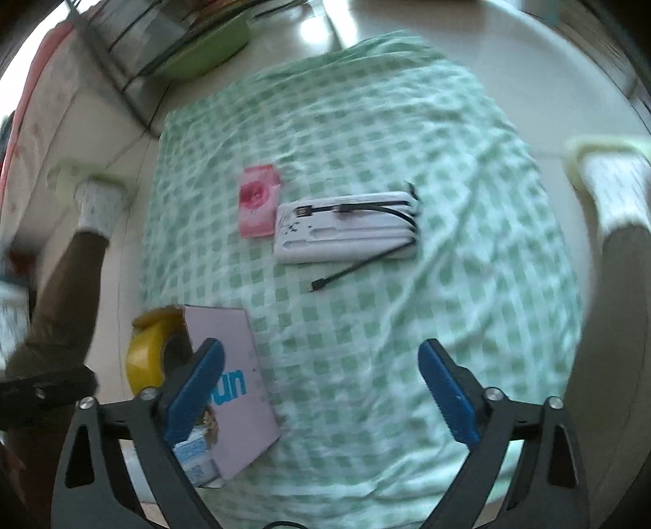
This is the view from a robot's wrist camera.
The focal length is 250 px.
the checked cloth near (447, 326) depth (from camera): 8.1 in
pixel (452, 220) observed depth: 8.6 in
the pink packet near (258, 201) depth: 10.6 in
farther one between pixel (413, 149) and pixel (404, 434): Pixel (413, 149)
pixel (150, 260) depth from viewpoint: 13.1 in
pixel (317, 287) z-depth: 9.6 in
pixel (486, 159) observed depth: 8.6 in
